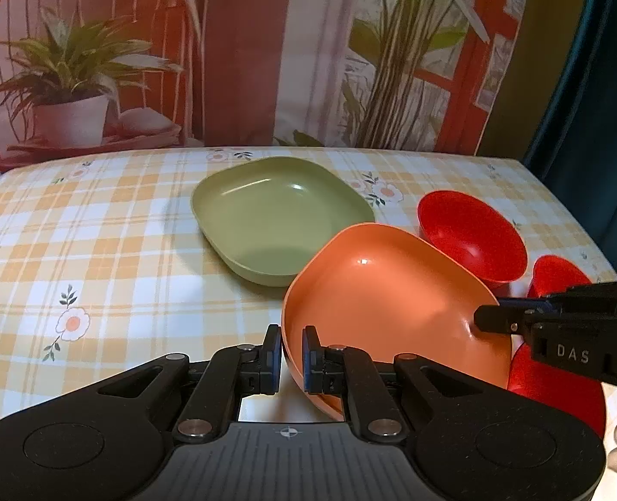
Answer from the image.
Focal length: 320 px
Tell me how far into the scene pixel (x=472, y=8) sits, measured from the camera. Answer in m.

0.360

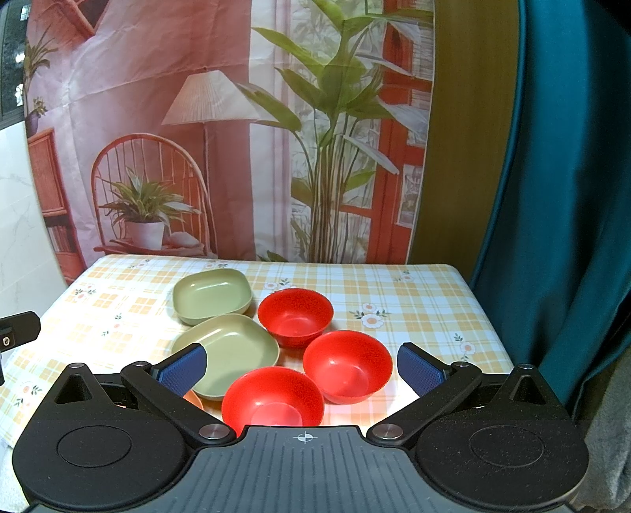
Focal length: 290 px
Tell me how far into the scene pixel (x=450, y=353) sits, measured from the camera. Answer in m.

0.443

